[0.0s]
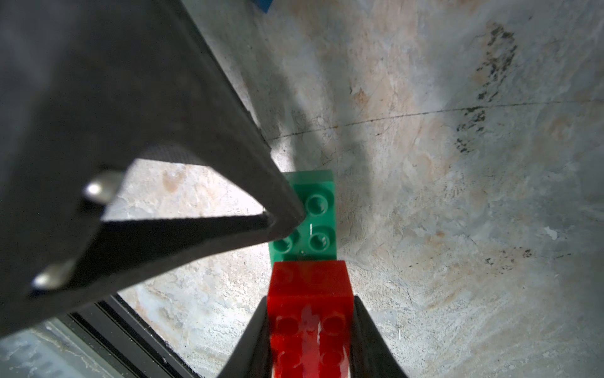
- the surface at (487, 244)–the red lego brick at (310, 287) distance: 13 centimetres
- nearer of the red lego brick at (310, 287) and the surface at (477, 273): the red lego brick at (310, 287)
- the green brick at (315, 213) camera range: 9 centimetres
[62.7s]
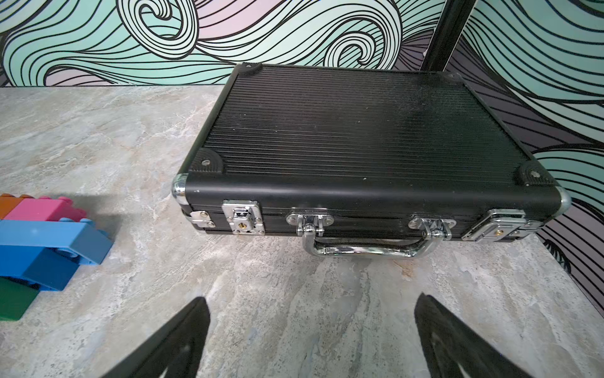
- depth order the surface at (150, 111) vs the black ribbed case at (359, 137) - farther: the surface at (150, 111)
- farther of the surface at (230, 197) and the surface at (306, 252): the surface at (306, 252)
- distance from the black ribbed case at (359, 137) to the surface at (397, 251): 10 centimetres
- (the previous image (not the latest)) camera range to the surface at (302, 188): 9 centimetres
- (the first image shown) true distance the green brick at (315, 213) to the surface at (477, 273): 13 centimetres
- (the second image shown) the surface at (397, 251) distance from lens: 18 centimetres
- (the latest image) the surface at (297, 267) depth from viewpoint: 18 centimetres
